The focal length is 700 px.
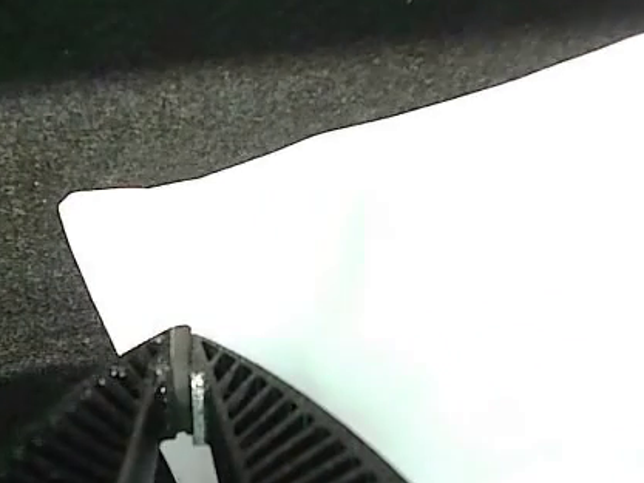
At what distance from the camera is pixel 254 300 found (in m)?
0.172

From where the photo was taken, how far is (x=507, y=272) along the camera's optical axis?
178mm

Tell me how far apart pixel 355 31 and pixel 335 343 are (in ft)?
0.239

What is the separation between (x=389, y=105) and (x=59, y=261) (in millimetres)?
87

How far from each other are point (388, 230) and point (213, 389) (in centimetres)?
7.2

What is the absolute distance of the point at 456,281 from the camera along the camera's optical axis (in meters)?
0.177

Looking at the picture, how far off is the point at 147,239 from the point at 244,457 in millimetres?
81

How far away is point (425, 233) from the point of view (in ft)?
0.567

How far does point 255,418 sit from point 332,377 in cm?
6.5

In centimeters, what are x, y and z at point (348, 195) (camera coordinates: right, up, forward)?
(0.6, 1.1, 16.8)

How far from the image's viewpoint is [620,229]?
6.97 inches

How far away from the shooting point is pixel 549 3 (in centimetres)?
15.9

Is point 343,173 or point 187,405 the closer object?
point 187,405

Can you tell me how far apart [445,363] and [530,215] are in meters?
0.041

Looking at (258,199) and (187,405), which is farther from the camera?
(258,199)

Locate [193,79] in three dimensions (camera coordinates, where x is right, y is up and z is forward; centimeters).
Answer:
(-2.9, 3.6, 15.6)

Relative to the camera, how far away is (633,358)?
18.4cm

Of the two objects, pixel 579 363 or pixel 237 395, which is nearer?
pixel 237 395

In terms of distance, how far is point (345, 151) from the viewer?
16.5cm

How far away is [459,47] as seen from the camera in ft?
0.525

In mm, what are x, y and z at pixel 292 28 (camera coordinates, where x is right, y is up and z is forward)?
(-6, 46, 155)
